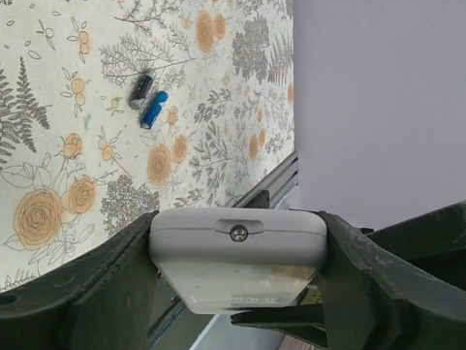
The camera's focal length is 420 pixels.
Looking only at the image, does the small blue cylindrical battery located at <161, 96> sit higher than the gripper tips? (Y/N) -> Y
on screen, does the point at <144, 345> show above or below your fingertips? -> below
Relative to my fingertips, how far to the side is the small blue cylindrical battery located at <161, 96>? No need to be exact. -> 3 in left
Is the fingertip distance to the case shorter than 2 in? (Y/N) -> Y
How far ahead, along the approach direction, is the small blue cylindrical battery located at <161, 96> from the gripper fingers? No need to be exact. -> 9 in
